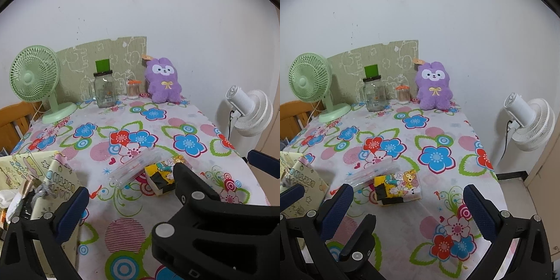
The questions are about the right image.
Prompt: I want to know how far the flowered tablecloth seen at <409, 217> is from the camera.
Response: 18 centimetres

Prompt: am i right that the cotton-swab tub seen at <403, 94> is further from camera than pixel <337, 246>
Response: yes

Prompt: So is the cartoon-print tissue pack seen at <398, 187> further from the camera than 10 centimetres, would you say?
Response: yes

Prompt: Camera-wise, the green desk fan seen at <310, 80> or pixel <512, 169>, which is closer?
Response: the green desk fan seen at <310, 80>

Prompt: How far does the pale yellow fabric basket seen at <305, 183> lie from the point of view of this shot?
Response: 15 centimetres

